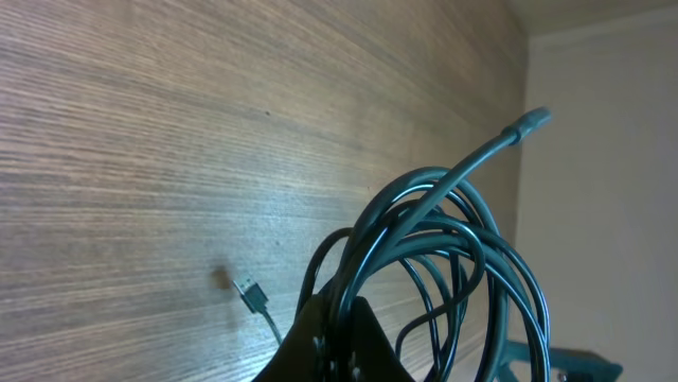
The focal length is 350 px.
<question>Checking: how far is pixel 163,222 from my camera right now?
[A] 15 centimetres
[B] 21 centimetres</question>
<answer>B</answer>
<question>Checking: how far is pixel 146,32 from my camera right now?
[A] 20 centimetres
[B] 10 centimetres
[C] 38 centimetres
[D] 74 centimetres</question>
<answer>A</answer>
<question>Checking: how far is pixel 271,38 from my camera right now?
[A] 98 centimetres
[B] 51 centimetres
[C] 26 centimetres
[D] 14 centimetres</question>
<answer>C</answer>
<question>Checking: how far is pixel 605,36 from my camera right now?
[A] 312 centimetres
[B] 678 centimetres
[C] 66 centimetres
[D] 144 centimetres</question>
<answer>C</answer>
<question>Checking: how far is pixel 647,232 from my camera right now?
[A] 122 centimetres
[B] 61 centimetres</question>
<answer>B</answer>
